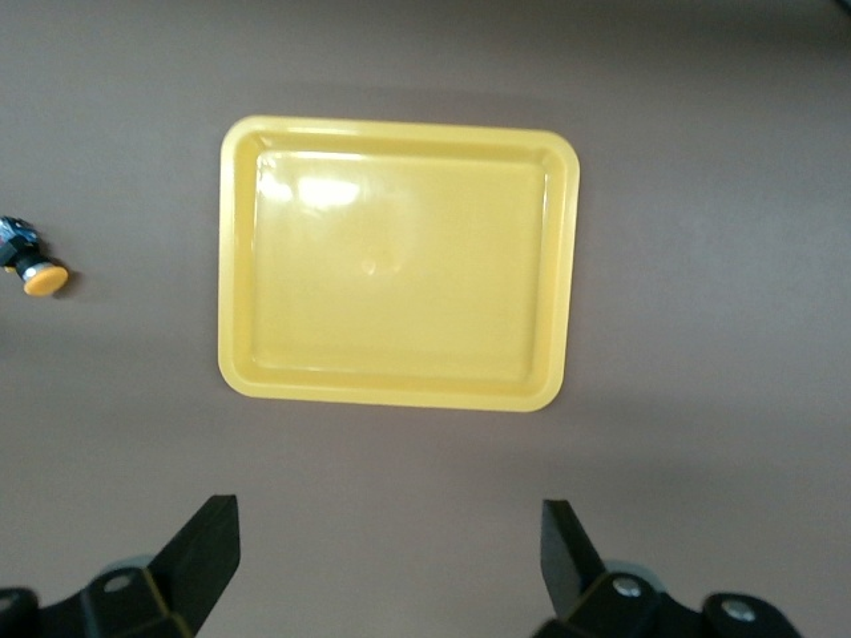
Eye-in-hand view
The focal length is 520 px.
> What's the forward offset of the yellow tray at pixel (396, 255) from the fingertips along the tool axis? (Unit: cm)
36.2
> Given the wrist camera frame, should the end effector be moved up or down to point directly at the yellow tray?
up
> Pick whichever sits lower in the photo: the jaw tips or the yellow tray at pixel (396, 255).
the jaw tips
